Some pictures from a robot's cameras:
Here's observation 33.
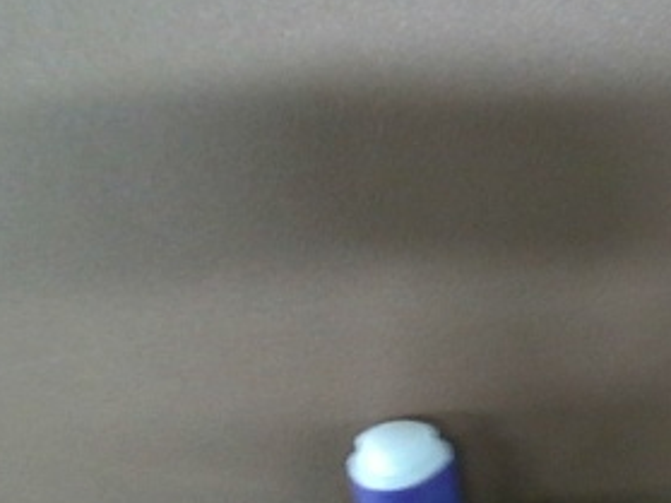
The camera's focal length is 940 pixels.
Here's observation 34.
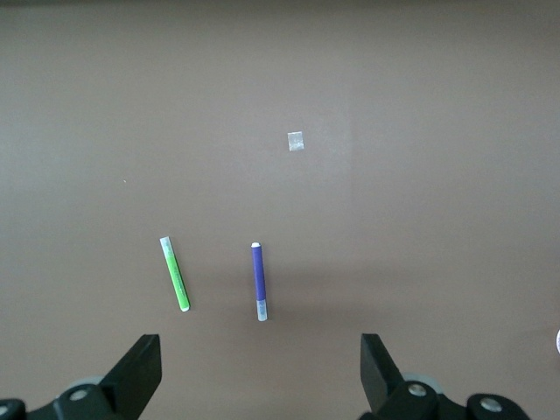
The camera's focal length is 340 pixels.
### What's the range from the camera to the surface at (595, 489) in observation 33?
0.139 m.

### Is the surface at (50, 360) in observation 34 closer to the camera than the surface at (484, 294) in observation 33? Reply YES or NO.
NO.

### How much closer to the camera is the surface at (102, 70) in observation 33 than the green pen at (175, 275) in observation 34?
0.438 m.

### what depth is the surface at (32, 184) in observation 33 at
0.143 m.

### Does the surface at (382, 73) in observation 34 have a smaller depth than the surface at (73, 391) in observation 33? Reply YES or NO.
NO.

